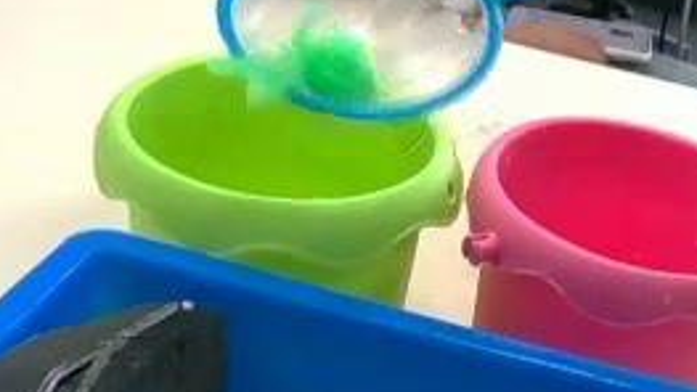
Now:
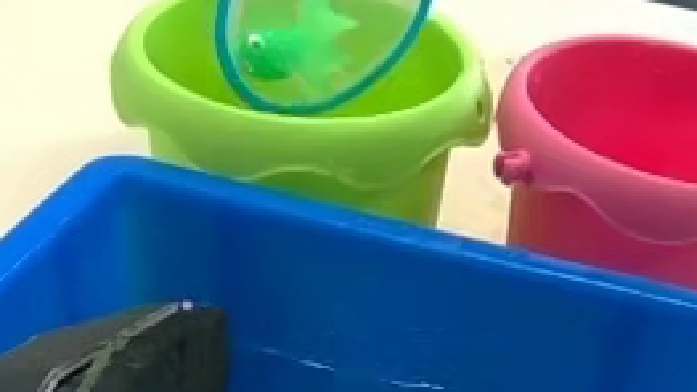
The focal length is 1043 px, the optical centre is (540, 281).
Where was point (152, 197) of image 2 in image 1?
[129, 271]
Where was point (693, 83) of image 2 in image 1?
[657, 166]
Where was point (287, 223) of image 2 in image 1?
[261, 300]
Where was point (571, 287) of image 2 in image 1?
[532, 369]
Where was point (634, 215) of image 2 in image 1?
[595, 299]
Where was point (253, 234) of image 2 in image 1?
[227, 309]
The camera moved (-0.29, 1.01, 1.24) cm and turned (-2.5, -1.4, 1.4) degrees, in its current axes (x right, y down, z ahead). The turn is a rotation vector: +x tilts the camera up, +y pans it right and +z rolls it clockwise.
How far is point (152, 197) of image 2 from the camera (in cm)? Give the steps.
Same point in image 1: (129, 271)
Lens distortion: small
With the camera's turn undone = (129, 271) rotated by (2.5, 1.4, -1.4) degrees = (157, 235)
Shift in y = 235 − 197 = 38 px
Pixels from centre = 235 − 281 = -46 px
Depth = (focal length × move down − pixels from centre × move ahead) ÷ shift = (1043 × 1.01 − (-46) × 1.24) ÷ 38 = (1053.43 − (-57.04)) ÷ 38 = 1110.47 ÷ 38 = 29.2 cm
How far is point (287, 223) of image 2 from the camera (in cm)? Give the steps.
Same point in image 1: (261, 300)
Lens distortion: small
With the camera's turn undone = (261, 300) rotated by (2.5, 1.4, -1.4) degrees = (288, 261)
Shift in y = 261 − 223 = 38 px
Pixels from centre = 261 − 281 = -20 px
Depth = (focal length × move down − pixels from centre × move ahead) ÷ shift = (1043 × 1.01 − (-20) × 1.24) ÷ 38 = (1053.43 − (-24.8)) ÷ 38 = 1078.23 ÷ 38 = 28.4 cm
